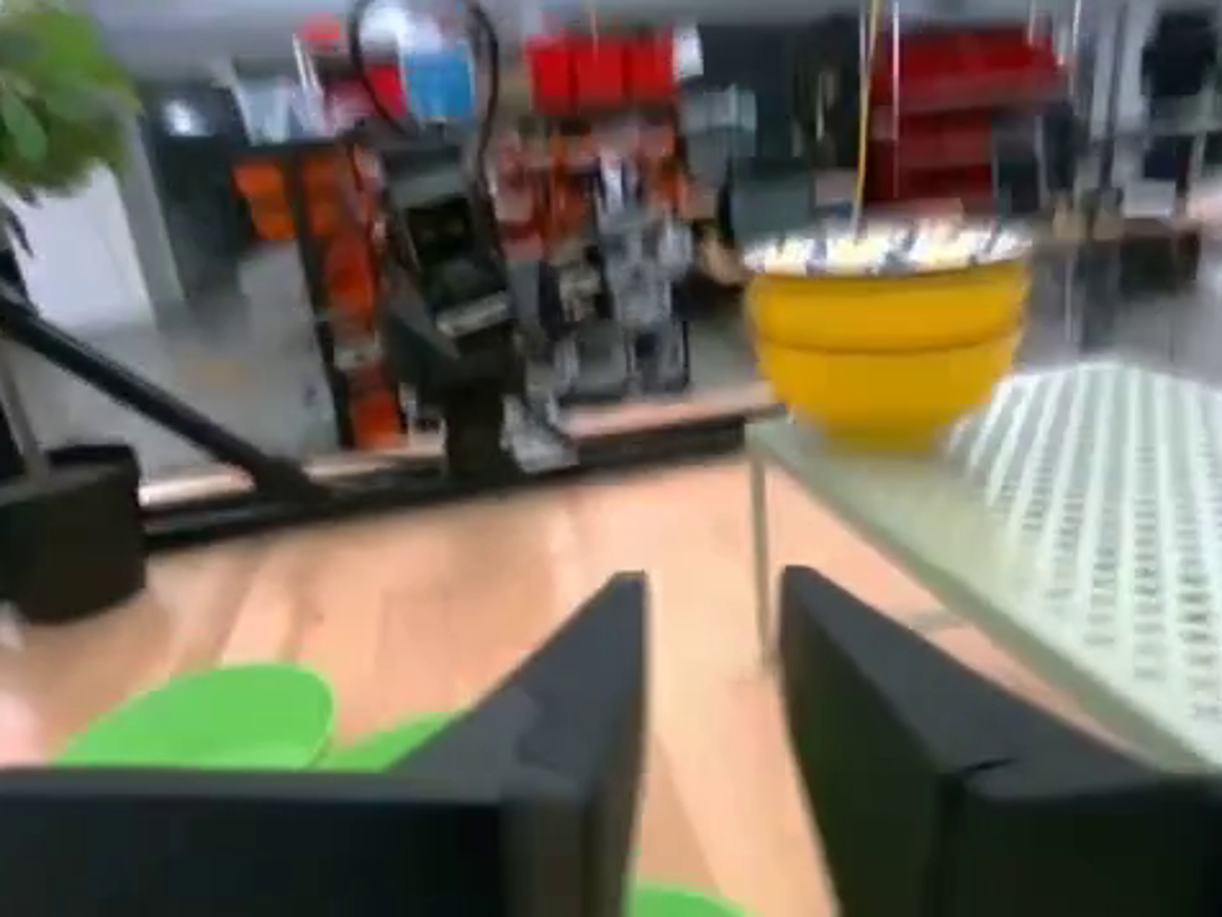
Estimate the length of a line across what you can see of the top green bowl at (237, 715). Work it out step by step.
Physical span ≈ 10.8 cm
Edges: (101, 716), (332, 716)
Span in pixels = 332 - 101 = 231 px
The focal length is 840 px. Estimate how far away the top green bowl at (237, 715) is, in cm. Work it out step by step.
Distance = focal length * physical span / span in pixels = 840 * 10.8 / 231 = 39.3 cm
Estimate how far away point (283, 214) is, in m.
2.681
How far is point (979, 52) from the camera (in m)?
4.142
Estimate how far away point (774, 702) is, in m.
0.419
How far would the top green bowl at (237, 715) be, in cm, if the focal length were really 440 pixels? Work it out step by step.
Distance = focal length * physical span / span in pixels = 440 * 10.8 / 231 = 20.6 cm
